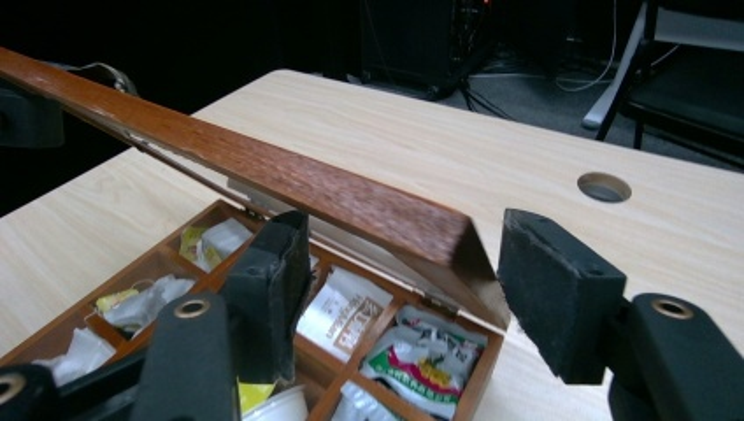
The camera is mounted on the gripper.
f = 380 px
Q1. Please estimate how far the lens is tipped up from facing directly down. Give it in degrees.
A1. 47

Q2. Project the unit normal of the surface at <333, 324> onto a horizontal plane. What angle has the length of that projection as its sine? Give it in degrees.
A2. 5

